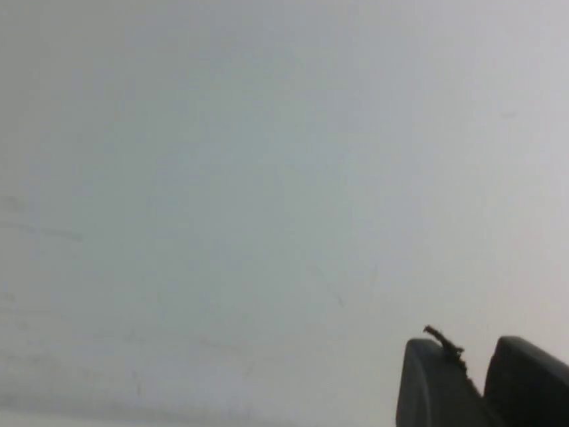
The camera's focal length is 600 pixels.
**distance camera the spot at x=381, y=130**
0.787 meters or so.

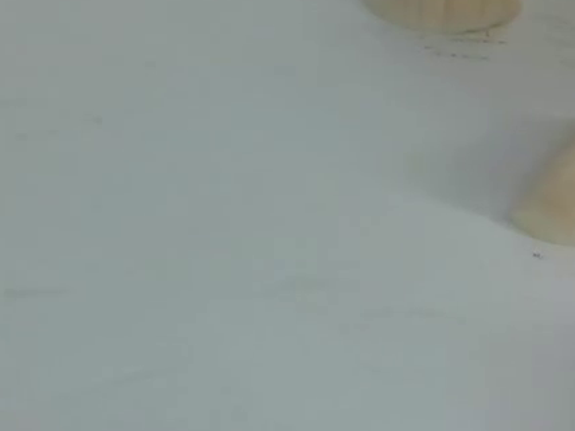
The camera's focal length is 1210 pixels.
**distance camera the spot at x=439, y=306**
0.296 meters or so.

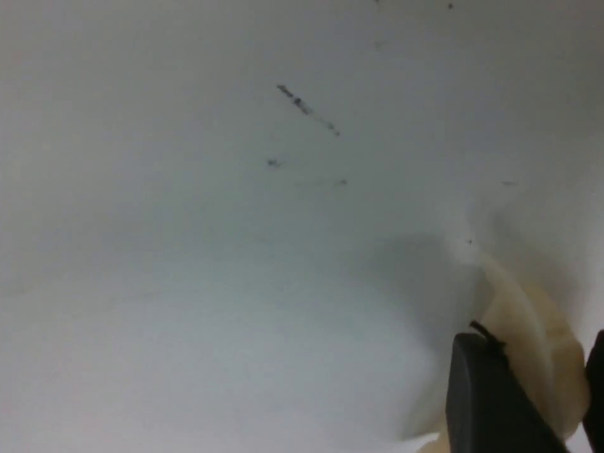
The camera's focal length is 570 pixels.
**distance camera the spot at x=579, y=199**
0.110 meters or so.

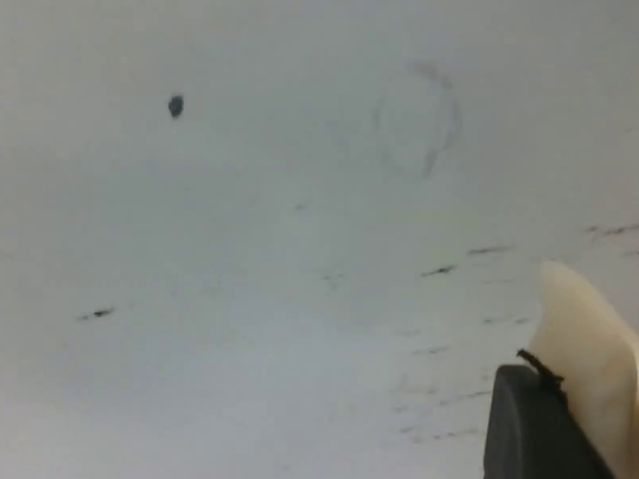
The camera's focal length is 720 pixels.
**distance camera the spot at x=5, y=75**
0.140 meters or so.

